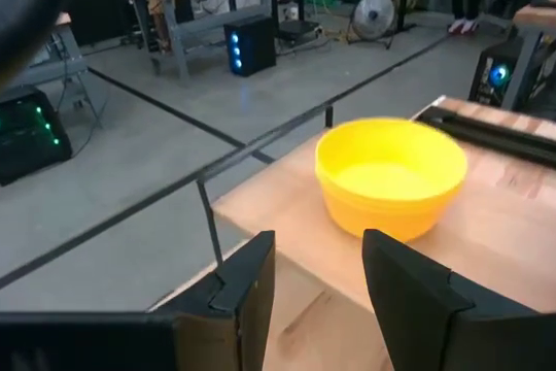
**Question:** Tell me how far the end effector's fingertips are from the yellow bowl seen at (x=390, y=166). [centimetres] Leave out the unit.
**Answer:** 23.3

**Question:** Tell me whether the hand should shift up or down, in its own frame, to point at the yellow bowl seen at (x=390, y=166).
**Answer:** down

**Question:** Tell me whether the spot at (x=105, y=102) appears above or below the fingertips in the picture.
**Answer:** above

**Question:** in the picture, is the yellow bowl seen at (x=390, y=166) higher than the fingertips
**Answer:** yes

